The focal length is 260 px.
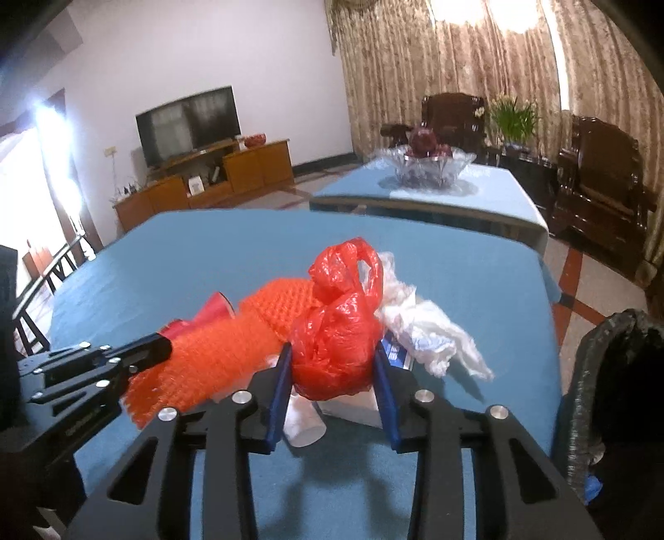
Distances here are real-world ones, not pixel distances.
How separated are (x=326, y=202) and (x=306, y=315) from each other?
0.542 m

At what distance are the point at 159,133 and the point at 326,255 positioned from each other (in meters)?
2.941

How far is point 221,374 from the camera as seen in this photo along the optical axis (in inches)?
6.40

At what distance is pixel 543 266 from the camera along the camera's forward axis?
29.1 cm

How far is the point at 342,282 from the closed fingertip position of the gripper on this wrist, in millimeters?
37

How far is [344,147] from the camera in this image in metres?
3.583

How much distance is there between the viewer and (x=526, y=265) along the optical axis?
0.921 ft

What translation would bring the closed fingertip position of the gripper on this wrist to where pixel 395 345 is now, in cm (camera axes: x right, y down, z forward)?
(4.5, 0.9, 5.0)

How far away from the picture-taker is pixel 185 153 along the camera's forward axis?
7.071 ft

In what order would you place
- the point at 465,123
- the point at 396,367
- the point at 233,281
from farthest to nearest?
the point at 465,123 > the point at 233,281 > the point at 396,367

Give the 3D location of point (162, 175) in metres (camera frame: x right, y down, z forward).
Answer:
(-1.800, -1.142, 2.096)

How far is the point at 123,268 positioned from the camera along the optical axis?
1.559 ft

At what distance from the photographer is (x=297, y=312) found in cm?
22.2

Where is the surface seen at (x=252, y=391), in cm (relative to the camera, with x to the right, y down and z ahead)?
(-2.8, 3.8, 8.0)

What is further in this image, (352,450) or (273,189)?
(273,189)

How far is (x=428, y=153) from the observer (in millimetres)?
550

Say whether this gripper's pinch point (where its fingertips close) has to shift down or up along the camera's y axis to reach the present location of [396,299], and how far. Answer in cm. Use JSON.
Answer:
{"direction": "up", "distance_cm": 2.3}

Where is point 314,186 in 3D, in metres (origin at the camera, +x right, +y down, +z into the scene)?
(-0.193, -1.079, 2.705)

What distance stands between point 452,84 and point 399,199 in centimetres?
260.7

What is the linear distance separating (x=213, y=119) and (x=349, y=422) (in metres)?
3.049

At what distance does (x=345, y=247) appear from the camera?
14.3 centimetres

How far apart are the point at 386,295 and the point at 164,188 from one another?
8.823 feet

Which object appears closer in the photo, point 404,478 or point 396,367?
point 396,367

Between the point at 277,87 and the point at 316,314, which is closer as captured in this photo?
the point at 316,314

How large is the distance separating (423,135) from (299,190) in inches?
90.53

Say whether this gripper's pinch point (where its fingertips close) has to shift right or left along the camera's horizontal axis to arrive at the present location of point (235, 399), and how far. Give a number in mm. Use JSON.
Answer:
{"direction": "left", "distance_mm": 32}

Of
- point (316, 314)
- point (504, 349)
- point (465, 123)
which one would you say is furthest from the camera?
point (465, 123)
